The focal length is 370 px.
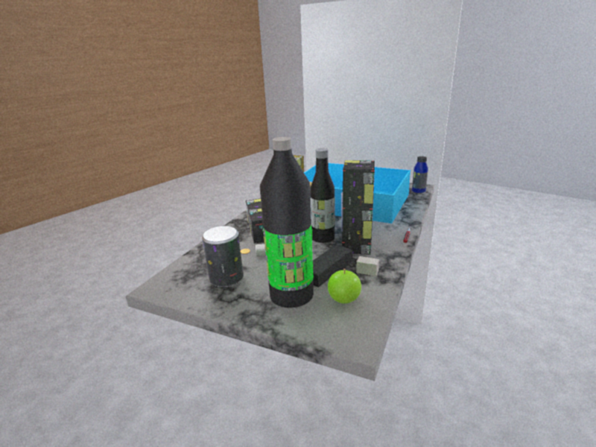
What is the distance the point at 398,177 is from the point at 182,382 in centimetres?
111.9

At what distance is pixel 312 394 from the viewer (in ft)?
4.445

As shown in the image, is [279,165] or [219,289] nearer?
[279,165]

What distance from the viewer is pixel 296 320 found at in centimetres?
66.4

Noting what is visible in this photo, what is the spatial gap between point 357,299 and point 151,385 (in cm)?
109.8

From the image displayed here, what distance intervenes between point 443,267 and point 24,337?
2151mm

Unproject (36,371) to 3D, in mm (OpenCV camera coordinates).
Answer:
(-1077, 610, 1516)

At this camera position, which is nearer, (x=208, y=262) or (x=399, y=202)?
(x=208, y=262)

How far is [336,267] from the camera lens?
0.788 m

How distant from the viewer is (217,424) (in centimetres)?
126.3

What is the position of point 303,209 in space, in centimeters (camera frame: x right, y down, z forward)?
(1.0, -2.3, 62.5)

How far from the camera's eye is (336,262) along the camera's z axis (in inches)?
30.82

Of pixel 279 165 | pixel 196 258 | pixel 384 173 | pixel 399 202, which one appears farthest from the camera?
pixel 384 173

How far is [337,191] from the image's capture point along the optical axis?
1042 mm

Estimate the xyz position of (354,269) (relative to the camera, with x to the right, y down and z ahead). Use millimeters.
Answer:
(124, 101, 810)

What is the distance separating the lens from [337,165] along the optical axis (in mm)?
1264

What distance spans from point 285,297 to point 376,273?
0.699 feet

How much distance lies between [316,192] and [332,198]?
4.4 cm

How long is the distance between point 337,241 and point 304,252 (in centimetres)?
28.5

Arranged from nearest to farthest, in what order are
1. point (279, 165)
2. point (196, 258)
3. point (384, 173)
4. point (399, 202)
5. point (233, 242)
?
point (279, 165)
point (233, 242)
point (196, 258)
point (399, 202)
point (384, 173)

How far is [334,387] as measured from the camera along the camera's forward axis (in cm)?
138.0

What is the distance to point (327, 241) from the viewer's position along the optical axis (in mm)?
924

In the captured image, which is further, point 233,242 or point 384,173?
point 384,173
